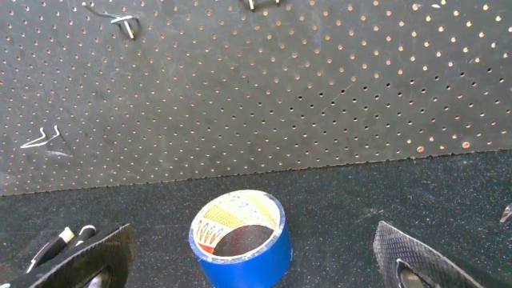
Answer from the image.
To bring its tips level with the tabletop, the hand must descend 15.4 cm.
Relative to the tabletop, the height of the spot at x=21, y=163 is 6.4 cm.
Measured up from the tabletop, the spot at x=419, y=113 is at 6.5 cm.
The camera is 22.9 cm above the tabletop.
